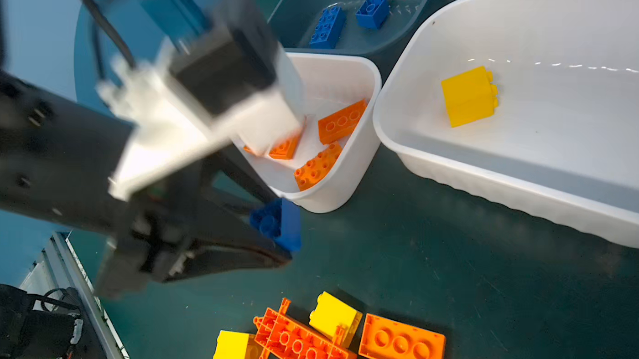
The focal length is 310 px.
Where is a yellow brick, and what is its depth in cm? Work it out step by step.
Location: (469, 95)
Edge pixels: (463, 73), (478, 120)
Size in pixels = sqrt((478 - 463)^2 + (120 - 73)^2) = 49 px
True size: about 4.4 cm
Depth = focal length * true size / size in pixels = 310 * 4.4 / 49 = 27.8 cm
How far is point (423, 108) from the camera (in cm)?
32.9
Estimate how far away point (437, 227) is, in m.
0.279
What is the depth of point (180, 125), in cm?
11.9
